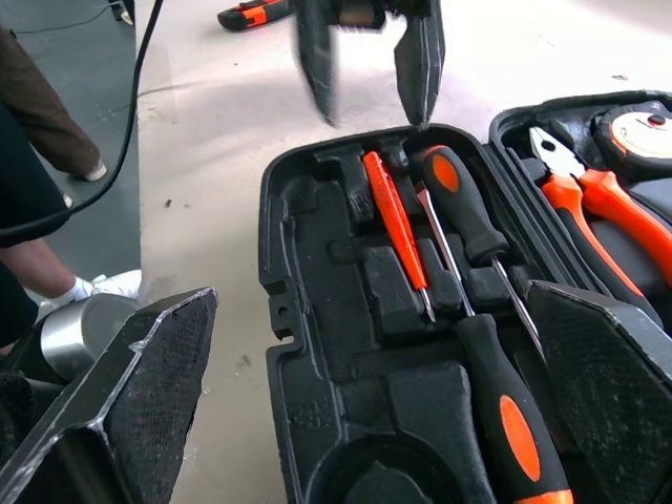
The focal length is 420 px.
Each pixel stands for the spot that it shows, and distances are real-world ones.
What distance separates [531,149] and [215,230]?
203 millimetres

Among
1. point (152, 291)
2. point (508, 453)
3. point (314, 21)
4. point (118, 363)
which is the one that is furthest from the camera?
point (152, 291)

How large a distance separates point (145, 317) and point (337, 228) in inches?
7.01

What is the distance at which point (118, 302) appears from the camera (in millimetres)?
374

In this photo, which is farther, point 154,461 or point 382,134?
point 382,134

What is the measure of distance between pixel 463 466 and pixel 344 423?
0.047 meters

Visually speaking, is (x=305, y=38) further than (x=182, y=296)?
Yes

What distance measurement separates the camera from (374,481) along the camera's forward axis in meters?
0.157

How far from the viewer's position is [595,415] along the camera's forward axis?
0.237ft

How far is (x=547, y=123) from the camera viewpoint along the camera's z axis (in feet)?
0.856

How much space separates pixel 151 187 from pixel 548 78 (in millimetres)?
313

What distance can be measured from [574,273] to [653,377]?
0.148 metres

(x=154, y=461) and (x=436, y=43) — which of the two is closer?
(x=154, y=461)

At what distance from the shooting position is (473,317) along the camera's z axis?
0.618ft

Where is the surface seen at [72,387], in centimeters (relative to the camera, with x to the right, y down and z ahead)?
(-3.7, 2.0, 5.9)

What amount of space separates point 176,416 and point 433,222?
18.0 centimetres

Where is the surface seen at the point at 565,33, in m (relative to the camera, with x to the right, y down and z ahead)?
(0.207, -0.194, 0.362)

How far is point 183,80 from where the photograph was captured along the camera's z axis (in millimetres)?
387

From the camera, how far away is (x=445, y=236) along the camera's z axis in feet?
0.733

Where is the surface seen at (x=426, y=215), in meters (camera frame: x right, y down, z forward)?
(0.054, -0.021, 0.235)

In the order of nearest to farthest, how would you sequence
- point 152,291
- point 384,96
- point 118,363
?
1. point 118,363
2. point 152,291
3. point 384,96

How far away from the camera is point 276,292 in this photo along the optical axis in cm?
20.6

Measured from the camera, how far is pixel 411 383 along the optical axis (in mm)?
176
